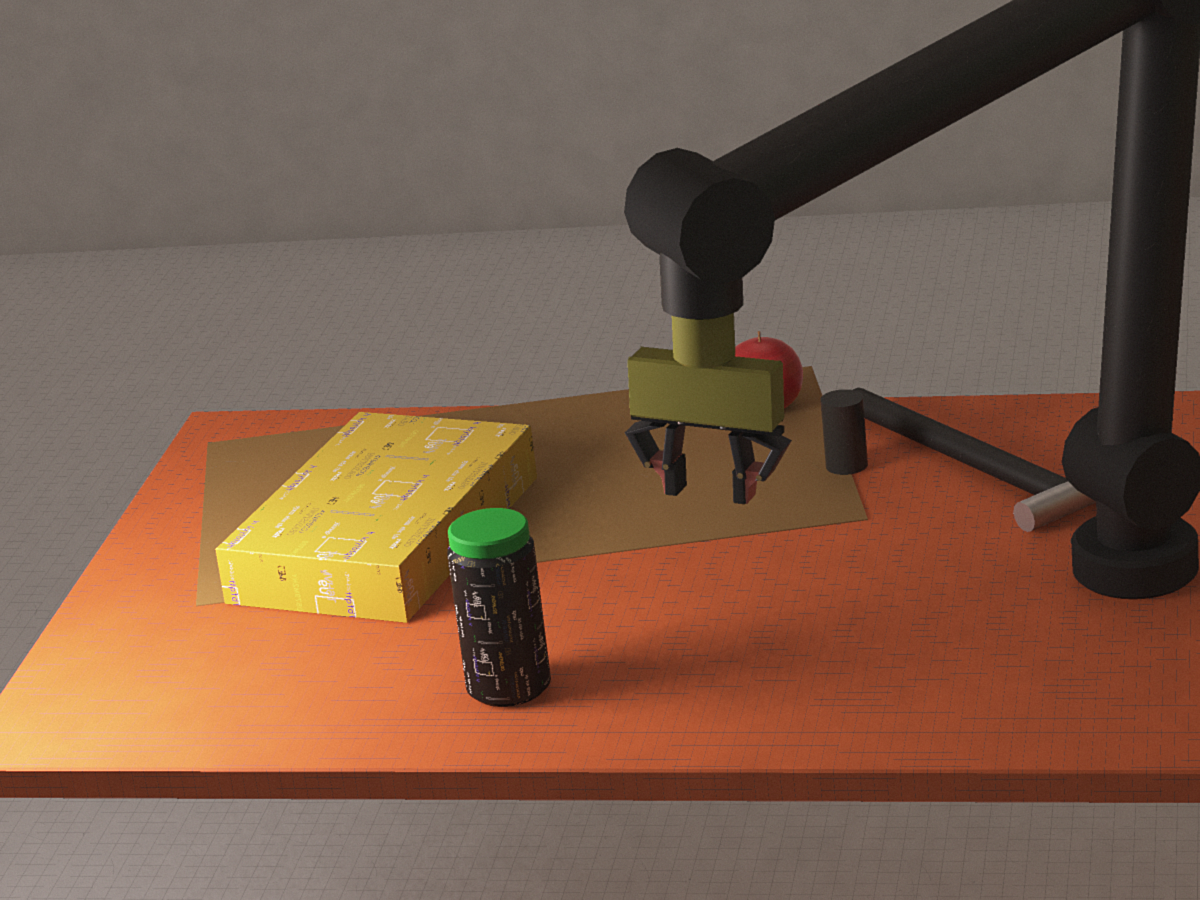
the cylinder depth estimate: 2.8 m
the jar depth (from camera): 2.5 m
